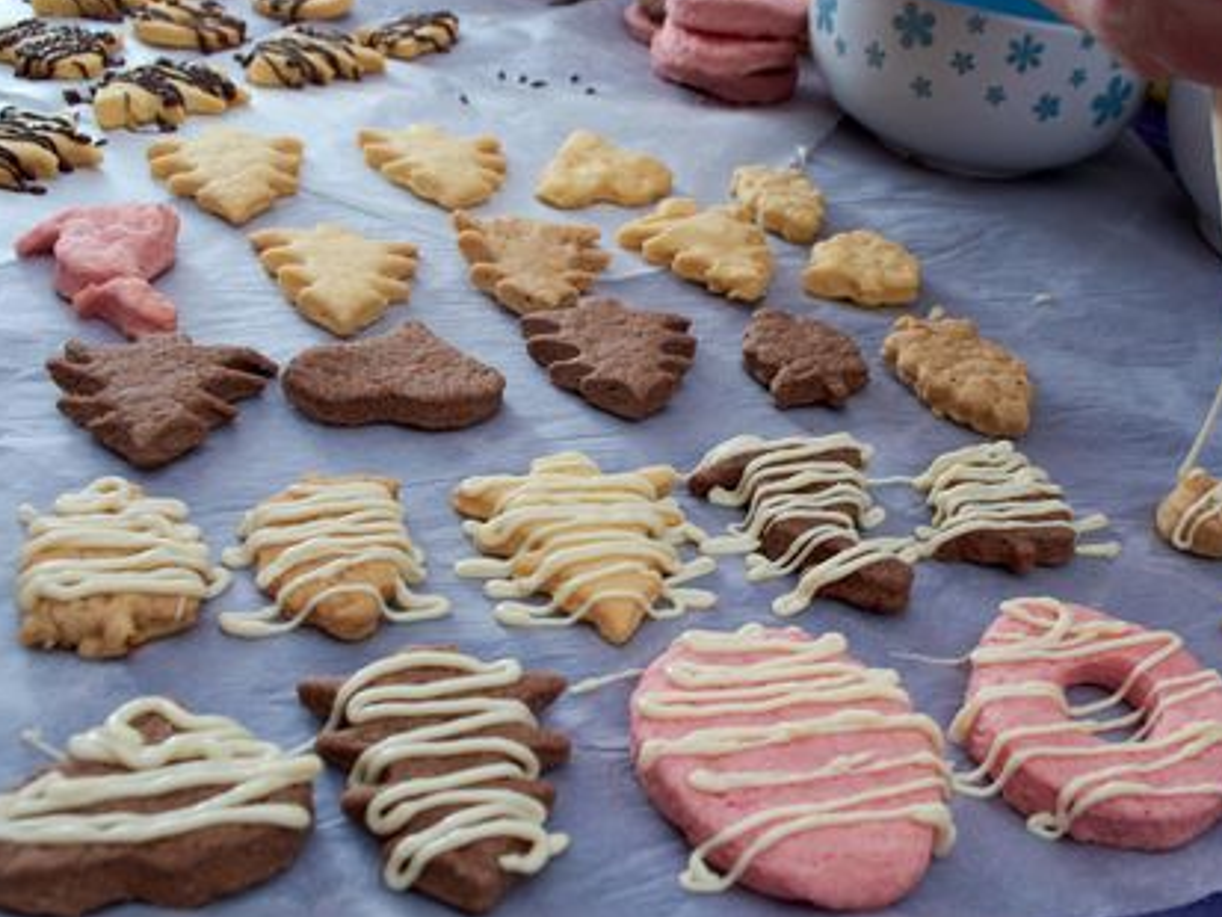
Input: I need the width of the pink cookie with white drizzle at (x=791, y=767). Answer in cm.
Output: about 5.9 centimeters
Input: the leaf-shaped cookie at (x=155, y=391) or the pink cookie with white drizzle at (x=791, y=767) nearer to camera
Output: the pink cookie with white drizzle
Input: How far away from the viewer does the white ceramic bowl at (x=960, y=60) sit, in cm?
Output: about 77.4 centimeters
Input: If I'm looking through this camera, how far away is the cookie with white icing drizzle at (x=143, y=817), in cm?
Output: about 48.0 centimeters
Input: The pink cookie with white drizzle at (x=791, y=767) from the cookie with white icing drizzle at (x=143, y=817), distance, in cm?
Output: about 13.7 centimeters
